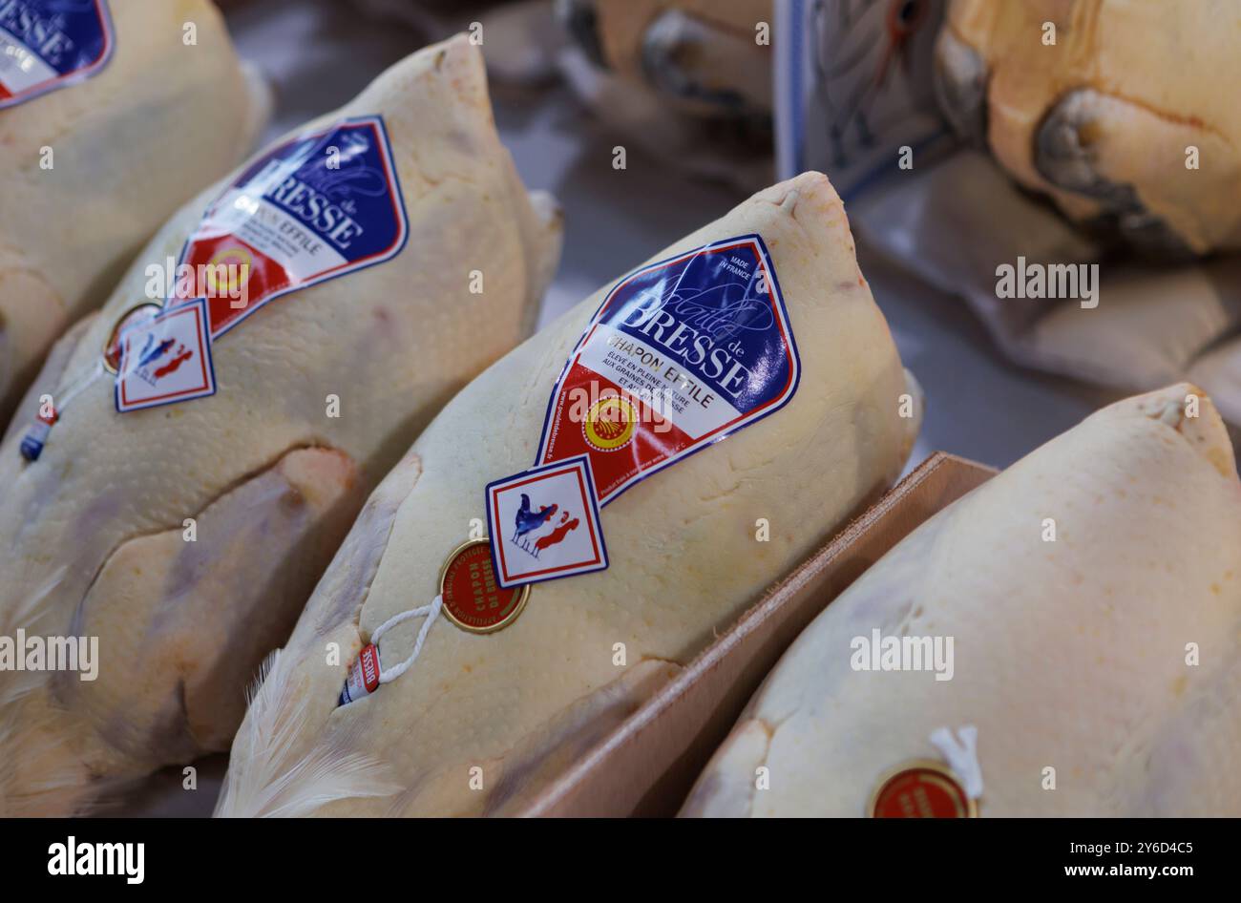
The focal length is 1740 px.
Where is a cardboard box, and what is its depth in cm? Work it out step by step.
Position in the image: (740, 663)
Edges: (569, 816), (963, 459)
Span in the image = sqrt((963 - 569)^2 + (816 - 459)^2) = 532 px
True span ≈ 21.9 cm
Distance from the camera = focal length * true span / span in the image = 1740 * 21.9 / 532 = 71.6 cm
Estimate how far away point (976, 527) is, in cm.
69.4
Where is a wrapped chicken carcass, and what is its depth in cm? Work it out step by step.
Position in the image: (654, 530)
Edges: (218, 812), (857, 272)
Span in the image = sqrt((857 - 218)^2 + (812 - 272)^2) = 837 px
True span ≈ 35.4 cm
Distance from the camera = focal length * true span / span in the image = 1740 * 35.4 / 837 = 73.6 cm
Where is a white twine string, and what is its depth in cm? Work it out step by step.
Position in the image: (417, 644)
Edges: (380, 682), (437, 596)
Span in the image = sqrt((437 - 380)^2 + (682 - 596)^2) = 103 px
True span ≈ 4.3 cm
Distance from the camera = focal length * true span / span in the image = 1740 * 4.3 / 103 = 72.6 cm
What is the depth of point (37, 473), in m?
0.828
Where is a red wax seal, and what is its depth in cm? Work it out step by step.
Position in the image: (922, 794)
Edges: (873, 794), (973, 800)
Span in the image = sqrt((973 - 873)^2 + (800 - 794)^2) = 100 px
True span ≈ 3.6 cm
Distance from the camera = focal length * true span / span in the image = 1740 * 3.6 / 100 = 62.6 cm
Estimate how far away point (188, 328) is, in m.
0.825
